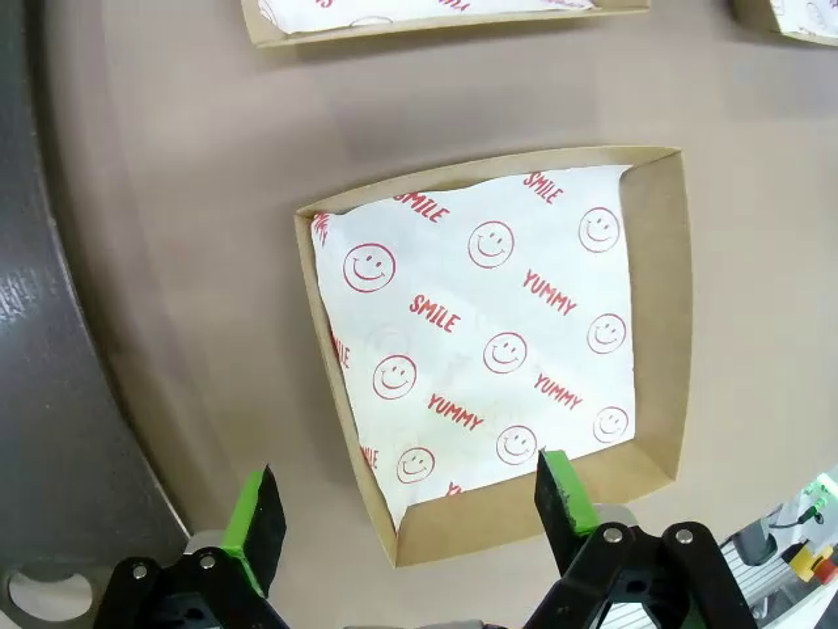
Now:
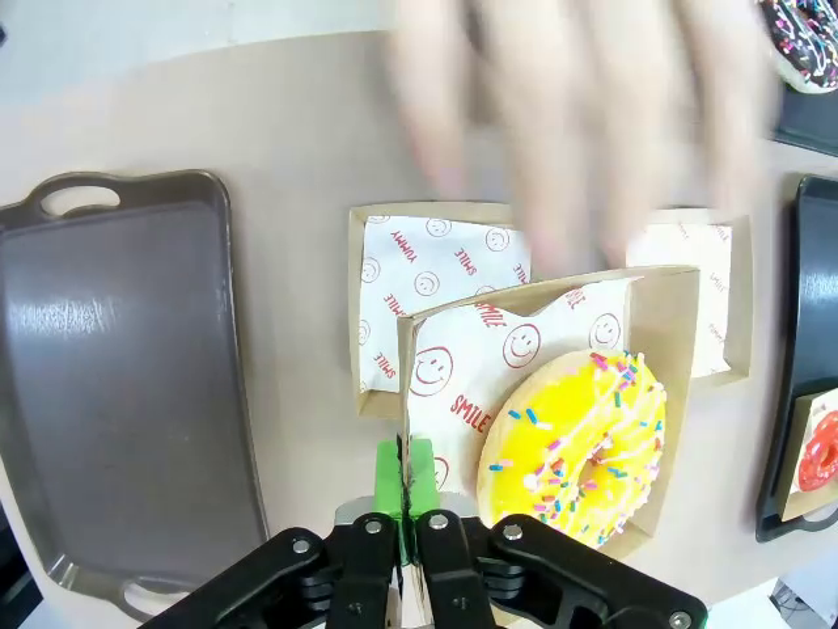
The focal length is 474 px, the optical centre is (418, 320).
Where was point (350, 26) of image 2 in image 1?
out of view
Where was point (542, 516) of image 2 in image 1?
out of view
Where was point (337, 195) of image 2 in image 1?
out of view
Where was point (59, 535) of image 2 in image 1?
out of view
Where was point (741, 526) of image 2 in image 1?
out of view
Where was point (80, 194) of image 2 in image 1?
out of view
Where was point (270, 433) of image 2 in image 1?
[104, 196]
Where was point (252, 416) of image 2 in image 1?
[70, 172]
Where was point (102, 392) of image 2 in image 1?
out of view
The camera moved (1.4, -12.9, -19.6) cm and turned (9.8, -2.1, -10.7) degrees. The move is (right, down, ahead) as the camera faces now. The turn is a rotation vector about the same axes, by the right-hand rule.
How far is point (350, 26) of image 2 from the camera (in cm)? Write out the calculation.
Match in image 1: out of view, so can't triangulate
Depth ~ 31.0 cm
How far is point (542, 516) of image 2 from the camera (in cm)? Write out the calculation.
Match in image 1: out of view, so can't triangulate
Depth ~ 15.8 cm
